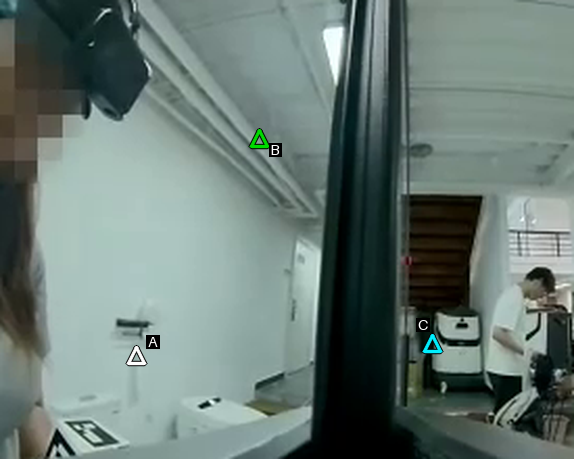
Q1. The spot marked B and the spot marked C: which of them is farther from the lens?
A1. the spot marked C

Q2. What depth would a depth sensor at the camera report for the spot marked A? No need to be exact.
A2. ~1.9 metres

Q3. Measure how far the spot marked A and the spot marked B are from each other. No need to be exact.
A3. ~1.7 metres

